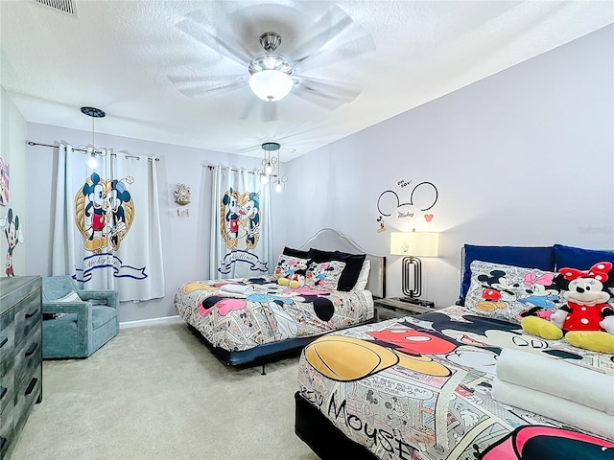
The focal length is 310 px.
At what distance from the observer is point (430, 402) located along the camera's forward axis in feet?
3.51

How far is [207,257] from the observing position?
4.71m

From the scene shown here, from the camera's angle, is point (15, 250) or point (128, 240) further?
point (128, 240)

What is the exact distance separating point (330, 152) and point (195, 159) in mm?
2033

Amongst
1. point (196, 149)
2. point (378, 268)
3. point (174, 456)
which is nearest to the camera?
point (174, 456)

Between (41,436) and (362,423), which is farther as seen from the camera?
(41,436)

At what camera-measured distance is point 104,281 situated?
390 cm

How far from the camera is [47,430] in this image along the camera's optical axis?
1901 millimetres

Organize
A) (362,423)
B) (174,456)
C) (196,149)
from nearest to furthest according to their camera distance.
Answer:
1. (362,423)
2. (174,456)
3. (196,149)

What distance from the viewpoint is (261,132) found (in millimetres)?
3938

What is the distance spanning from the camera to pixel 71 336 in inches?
118

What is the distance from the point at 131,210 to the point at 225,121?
1.82 meters

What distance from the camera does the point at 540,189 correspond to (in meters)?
2.32

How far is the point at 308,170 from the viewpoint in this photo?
4848 mm

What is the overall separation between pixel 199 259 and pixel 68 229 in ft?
5.33

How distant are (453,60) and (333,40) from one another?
97 centimetres

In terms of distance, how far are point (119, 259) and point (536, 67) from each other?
4816 mm

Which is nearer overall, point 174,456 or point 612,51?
point 174,456

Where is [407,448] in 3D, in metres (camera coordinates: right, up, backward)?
(0.36, -0.79, -1.11)

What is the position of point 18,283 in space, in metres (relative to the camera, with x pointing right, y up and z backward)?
(-1.80, -0.33, -1.91)

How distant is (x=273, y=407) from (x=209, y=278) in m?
2.83

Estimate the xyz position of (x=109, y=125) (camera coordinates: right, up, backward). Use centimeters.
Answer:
(-237, 126, -368)

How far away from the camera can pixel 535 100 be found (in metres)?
2.34
